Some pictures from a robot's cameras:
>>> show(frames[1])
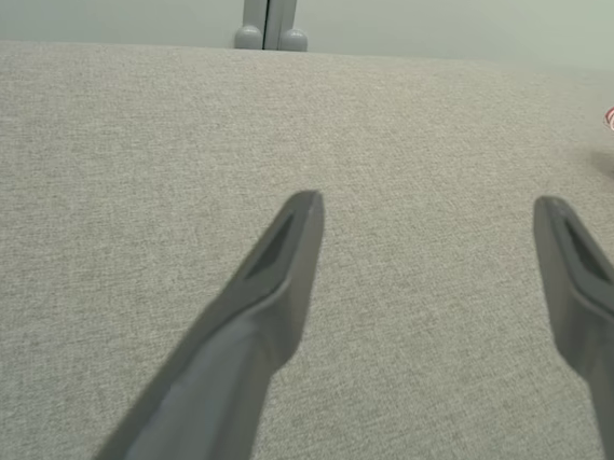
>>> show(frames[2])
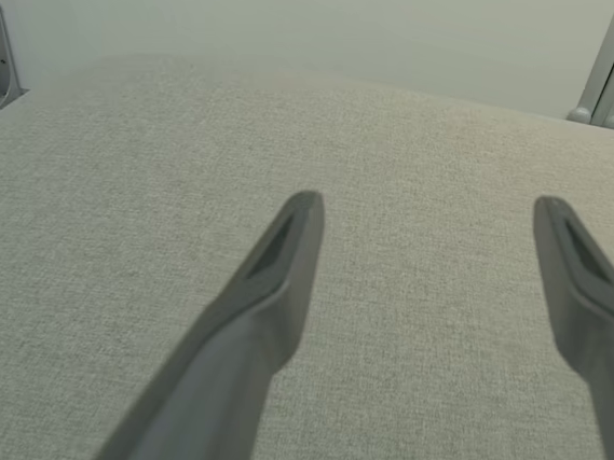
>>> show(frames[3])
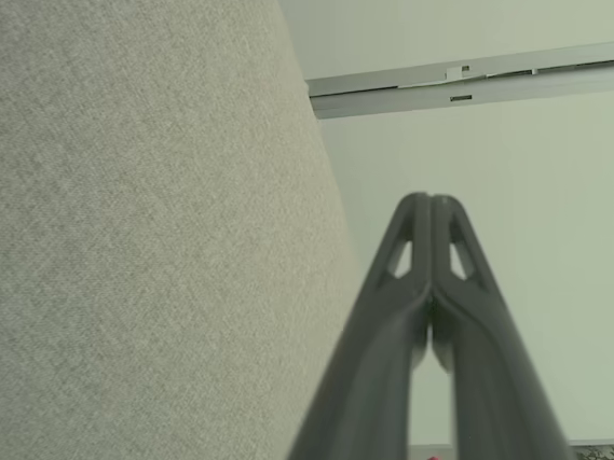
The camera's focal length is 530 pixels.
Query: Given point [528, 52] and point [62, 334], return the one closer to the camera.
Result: Point [62, 334] is closer.
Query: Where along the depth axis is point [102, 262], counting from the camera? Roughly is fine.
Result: I'd estimate 226 mm.
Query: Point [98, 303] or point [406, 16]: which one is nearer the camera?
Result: Looks like point [98, 303].
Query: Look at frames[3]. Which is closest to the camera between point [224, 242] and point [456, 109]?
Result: Point [224, 242] is in front.
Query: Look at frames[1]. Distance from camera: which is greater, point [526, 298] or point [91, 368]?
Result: Point [526, 298] is more distant.
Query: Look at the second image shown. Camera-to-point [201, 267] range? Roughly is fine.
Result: Estimated at 300 mm.
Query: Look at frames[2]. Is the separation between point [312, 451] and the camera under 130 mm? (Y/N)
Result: N
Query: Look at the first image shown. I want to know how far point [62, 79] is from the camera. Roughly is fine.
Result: The camera is 352 mm from point [62, 79].
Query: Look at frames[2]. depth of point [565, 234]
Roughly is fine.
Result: It's 86 mm away.
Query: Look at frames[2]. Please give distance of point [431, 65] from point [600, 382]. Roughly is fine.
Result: The distance is about 814 mm.
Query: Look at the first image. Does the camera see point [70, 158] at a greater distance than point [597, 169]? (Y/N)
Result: N
